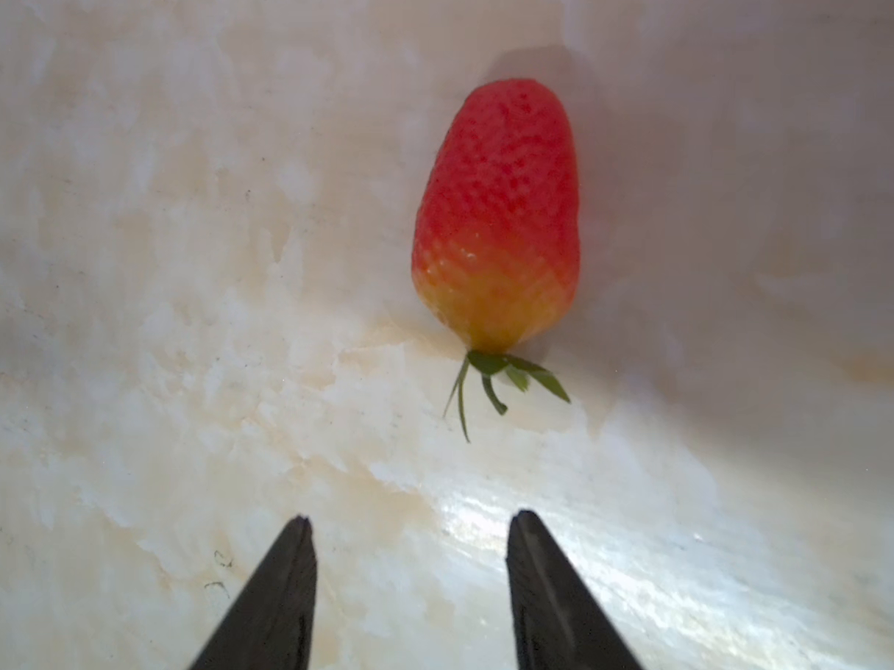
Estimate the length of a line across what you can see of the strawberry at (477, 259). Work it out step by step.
Physical size ~ 3.8 cm
Opposite edges: (411, 259), (579, 259)
Size in pixels = 579 - 411 = 168 px
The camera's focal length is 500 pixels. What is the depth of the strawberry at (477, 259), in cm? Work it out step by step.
Depth = focal length * physical size / size in pixels = 500 * 3.8 / 168 = 11.3 cm
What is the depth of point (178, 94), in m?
0.190
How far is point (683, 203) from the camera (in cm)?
11.7
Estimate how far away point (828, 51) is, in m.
0.104
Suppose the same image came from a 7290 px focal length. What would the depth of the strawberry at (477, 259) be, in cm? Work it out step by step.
Depth = focal length * physical size / size in pixels = 7290 * 3.8 / 168 = 164.9 cm
